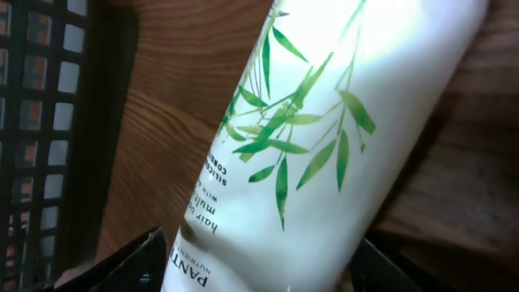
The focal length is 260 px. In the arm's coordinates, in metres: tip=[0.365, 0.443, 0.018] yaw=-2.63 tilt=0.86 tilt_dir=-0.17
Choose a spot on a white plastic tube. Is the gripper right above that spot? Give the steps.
White plastic tube: at (353, 61)
Where the gripper would land: (256, 241)
Error right in the image ≈ 0.041 m
Error up in the image ≈ 0.053 m
Image right, in the arm's axes = (cos(yaw), sin(yaw)) = (cos(-2.63), sin(-2.63)) = (-0.872, -0.490)
Image up, in the arm's axes = (-sin(yaw), cos(yaw)) = (0.490, -0.872)
Move = error right × image right + error up × image up = 0.041 × (-0.872, -0.490) + 0.053 × (0.490, -0.872) = (-0.010, -0.066) m
Goal = tip + move = (0.365, 0.443) + (-0.010, -0.066) = (0.355, 0.377) m
Distance to move = √((-0.010)² + (-0.066)²) = 0.067 m
Lined up (within 0.02 m)? 0.067 ≥ 0.02, so no
